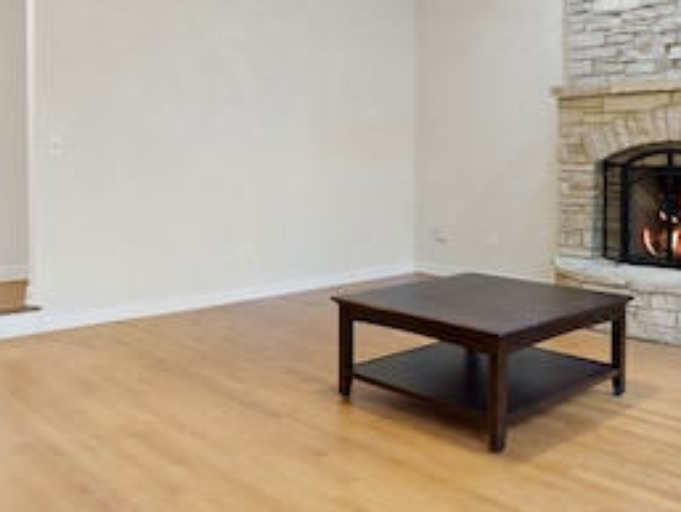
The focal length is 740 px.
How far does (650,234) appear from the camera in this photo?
197 inches

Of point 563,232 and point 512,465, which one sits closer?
point 512,465

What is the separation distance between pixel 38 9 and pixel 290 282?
2665 millimetres

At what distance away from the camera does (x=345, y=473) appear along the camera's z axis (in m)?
2.72

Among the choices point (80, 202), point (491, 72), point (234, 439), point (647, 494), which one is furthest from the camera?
point (491, 72)

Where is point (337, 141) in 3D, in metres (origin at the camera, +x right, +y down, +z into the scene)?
(0.00, -1.00, 6.29)

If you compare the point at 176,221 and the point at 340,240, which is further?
the point at 340,240

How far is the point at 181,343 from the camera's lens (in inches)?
180

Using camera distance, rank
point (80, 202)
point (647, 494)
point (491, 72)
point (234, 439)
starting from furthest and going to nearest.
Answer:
point (491, 72) → point (80, 202) → point (234, 439) → point (647, 494)

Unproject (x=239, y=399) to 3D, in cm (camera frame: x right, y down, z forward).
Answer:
(-43, 63, 355)

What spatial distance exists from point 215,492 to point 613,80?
12.7ft

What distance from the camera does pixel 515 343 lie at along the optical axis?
2795 mm

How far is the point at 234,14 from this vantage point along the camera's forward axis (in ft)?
18.1

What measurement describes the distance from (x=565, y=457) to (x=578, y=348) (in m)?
1.44

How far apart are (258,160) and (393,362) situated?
8.95 feet

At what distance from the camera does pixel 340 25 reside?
242 inches

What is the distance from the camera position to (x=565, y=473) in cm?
263

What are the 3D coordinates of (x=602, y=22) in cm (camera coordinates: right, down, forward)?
(192, -170, 502)

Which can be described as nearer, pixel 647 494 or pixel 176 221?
pixel 647 494

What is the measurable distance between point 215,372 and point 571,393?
6.01ft

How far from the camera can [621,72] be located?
493cm

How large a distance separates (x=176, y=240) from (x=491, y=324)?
3107 mm

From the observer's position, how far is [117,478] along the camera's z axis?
278 centimetres
